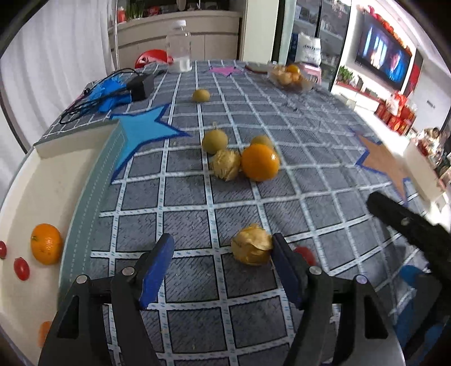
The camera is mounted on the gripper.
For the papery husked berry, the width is 28mm.
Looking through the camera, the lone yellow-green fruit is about 246mm away.
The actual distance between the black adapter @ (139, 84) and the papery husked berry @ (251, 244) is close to 317mm.
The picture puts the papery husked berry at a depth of 104mm.
